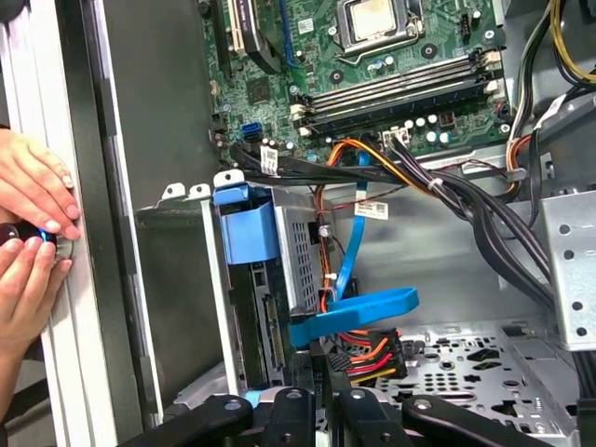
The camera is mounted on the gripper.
1. Taking depth into account, what's the distance between the spot at (492, 217) and the spot at (401, 60) in cm?
15.5 cm.
2. Taking depth into account, what's the distance between the spot at (225, 181) and the spot at (571, 277) in cm?
15.8 cm.
3. Taking depth into account, what's the distance between the spot at (535, 101) and the spot at (422, 402) in cm?
26.8 cm.
